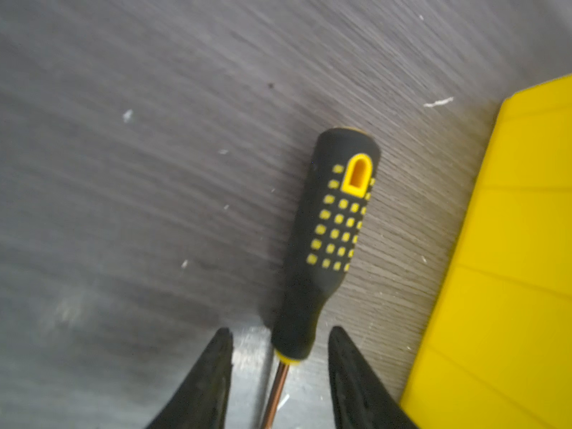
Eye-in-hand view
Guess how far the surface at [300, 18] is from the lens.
about 4.2 in
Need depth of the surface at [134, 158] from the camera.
about 3.4 in
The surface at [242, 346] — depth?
about 4.3 in
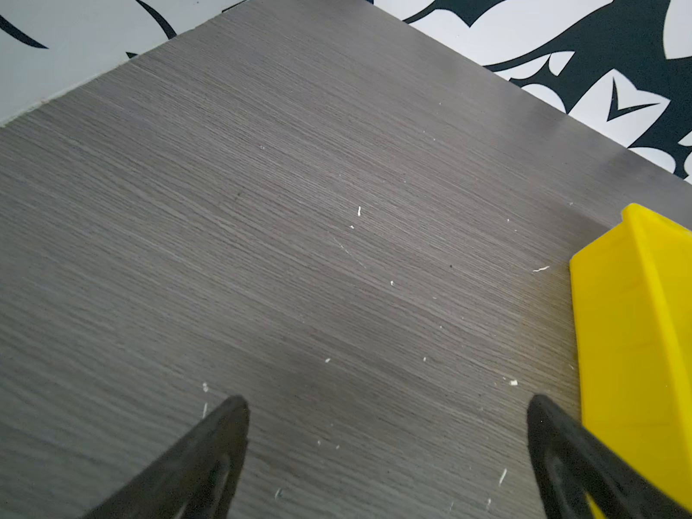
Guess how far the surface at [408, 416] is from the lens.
about 7.3 in
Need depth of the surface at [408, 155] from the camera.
about 12.1 in
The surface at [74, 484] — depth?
about 5.9 in
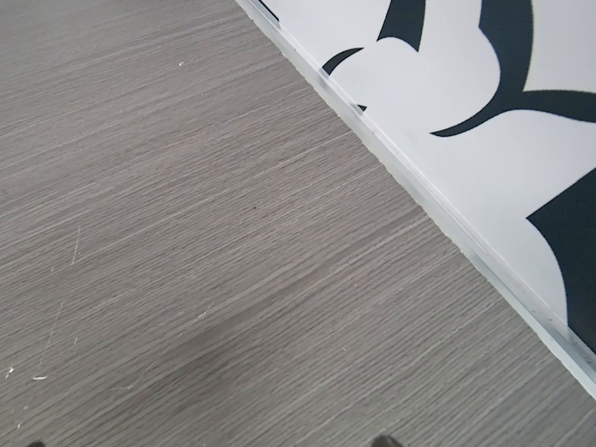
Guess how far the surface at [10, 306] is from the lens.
about 7.0 in
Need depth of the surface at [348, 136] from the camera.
about 12.4 in
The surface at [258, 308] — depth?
about 8.5 in
